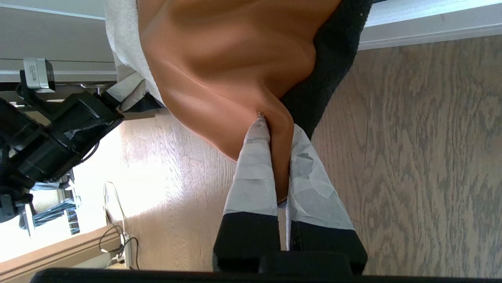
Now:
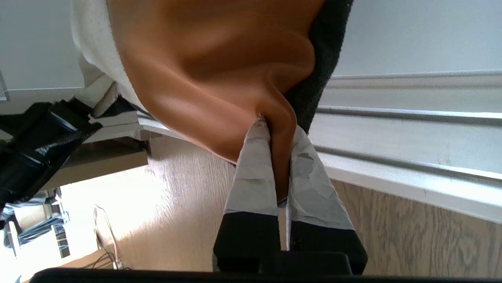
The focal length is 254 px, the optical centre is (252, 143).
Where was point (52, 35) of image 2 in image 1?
out of view
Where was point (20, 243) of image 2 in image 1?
[35, 224]
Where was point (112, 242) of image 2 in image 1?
[121, 219]
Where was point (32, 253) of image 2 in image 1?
[45, 233]
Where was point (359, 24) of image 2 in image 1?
out of view
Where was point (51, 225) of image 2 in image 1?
[64, 209]
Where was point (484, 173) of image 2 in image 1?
out of view
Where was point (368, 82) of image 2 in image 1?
out of view
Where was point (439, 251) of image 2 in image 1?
[457, 126]
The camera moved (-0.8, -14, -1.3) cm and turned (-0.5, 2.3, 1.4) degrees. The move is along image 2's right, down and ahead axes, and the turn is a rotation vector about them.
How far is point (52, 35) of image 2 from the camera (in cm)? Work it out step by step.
Same point in image 1: out of view, so can't triangulate
Estimated depth: about 44.3 cm
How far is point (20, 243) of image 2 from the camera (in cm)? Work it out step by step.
Same point in image 1: (35, 224)
Lens distortion: small
Without the rotation = (35, 224) rotated by (0.5, -2.3, -1.4) degrees = (20, 230)
Disparity in y = 230 - 243 = -13 px
Pixels from centre = 230 - 143 = 87 px
Depth = (focal length * move down - pixels from centre * move ahead) / disparity = (254 * (-14) - 87 * (-1.3)) / (-13) = (-3556 - (-113.1)) / (-13) = -3442.9 / (-13) = 264.8 cm
